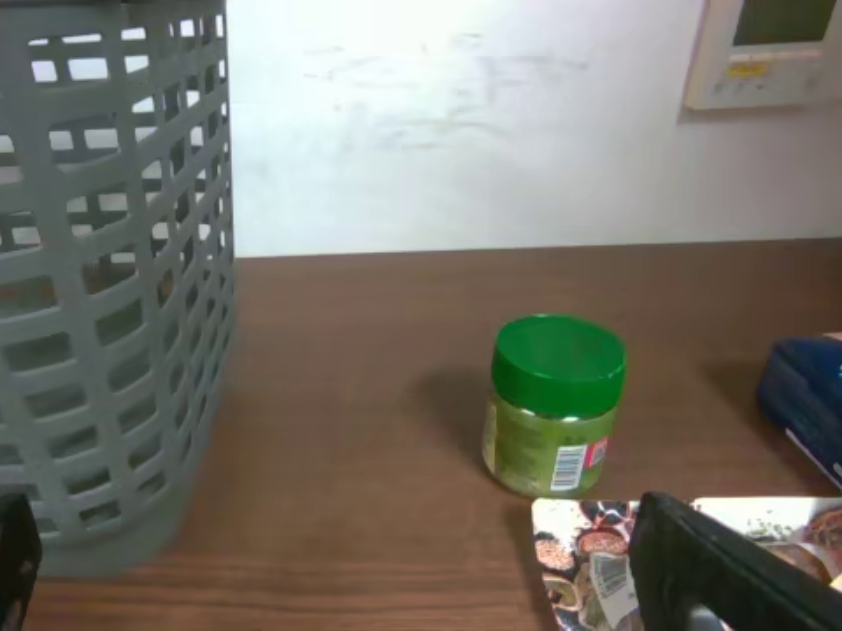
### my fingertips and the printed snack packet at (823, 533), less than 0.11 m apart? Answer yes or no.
no

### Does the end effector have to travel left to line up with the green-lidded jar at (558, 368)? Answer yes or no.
no

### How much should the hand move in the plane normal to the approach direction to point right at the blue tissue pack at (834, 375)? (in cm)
right by 27.2 cm, down by 9.0 cm

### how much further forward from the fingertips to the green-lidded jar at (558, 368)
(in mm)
169 mm

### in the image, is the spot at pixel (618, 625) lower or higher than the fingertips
lower

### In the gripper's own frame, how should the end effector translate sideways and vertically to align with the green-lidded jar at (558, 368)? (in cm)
right by 10.5 cm, down by 6.8 cm

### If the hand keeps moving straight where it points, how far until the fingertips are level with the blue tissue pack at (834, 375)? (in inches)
7.9 in

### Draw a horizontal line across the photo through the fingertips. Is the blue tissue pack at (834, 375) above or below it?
above

